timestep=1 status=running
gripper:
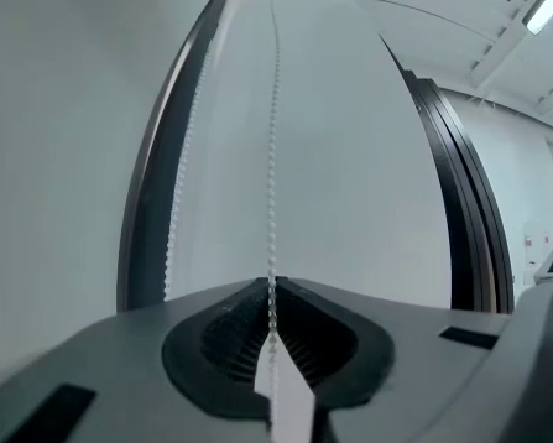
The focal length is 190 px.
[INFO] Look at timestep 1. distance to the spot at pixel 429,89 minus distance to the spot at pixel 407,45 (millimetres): -609
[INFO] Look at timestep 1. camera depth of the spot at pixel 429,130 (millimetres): 330
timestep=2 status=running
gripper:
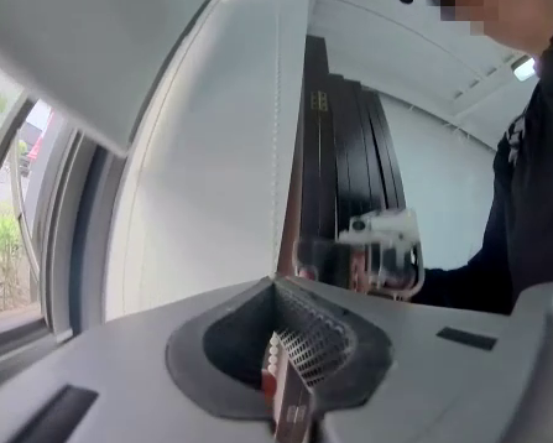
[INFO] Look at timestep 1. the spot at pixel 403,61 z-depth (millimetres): 1103
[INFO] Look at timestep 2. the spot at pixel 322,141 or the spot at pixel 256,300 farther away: spot at pixel 322,141
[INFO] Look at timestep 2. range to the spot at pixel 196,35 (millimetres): 245
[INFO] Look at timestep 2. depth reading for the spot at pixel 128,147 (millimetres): 213
